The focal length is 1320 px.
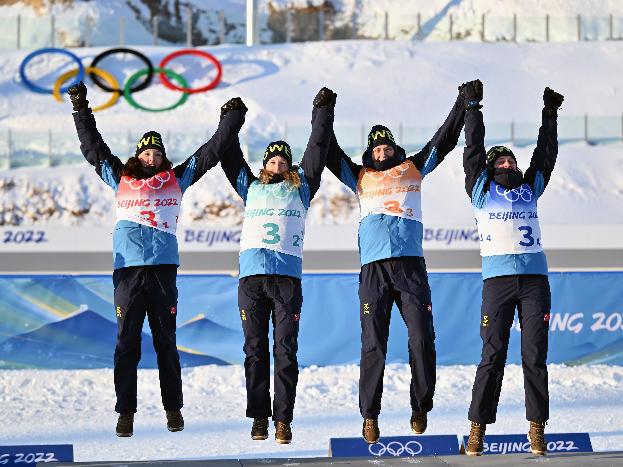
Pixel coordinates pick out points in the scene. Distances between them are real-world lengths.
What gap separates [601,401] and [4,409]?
7603mm

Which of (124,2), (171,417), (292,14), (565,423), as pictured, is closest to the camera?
(171,417)

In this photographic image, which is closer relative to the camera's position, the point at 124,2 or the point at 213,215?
the point at 213,215

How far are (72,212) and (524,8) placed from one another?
4051 cm

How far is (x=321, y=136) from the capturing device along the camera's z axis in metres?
9.98

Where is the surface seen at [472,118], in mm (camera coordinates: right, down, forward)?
(1221, -870, 9958)

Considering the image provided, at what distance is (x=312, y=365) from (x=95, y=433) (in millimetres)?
3641

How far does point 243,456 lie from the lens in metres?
14.1

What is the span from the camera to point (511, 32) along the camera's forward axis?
187 ft

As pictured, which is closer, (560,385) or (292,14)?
(560,385)

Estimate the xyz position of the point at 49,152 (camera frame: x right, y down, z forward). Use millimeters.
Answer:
(-7411, -2299, 37300)

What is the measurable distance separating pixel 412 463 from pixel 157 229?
2.66 metres

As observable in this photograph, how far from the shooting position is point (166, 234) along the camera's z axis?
10042 millimetres

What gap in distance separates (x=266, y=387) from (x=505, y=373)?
9.02 m

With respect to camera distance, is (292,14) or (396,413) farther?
(292,14)

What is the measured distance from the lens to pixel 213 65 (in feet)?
170

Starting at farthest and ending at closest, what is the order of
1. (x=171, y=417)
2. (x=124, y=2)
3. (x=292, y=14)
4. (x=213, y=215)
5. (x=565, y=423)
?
1. (x=124, y=2)
2. (x=292, y=14)
3. (x=213, y=215)
4. (x=565, y=423)
5. (x=171, y=417)

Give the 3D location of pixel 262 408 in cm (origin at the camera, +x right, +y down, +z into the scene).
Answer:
(-36, 129, 974)

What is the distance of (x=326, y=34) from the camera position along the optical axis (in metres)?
57.0

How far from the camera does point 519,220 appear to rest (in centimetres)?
1012

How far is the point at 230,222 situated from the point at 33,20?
19459mm

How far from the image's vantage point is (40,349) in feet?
55.9

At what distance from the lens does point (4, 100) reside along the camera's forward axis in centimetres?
4768
